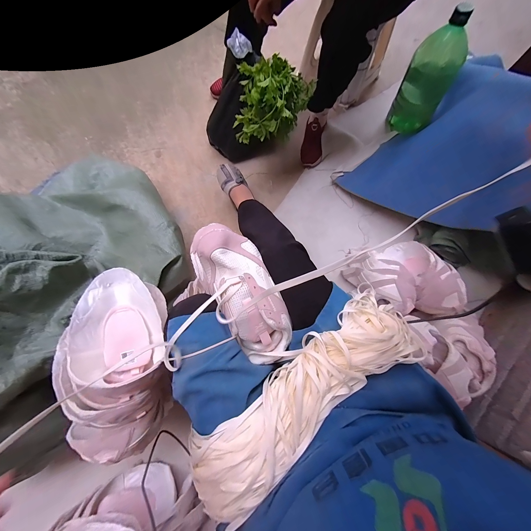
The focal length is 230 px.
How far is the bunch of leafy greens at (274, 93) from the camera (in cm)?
67.2
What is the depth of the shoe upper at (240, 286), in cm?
39.9
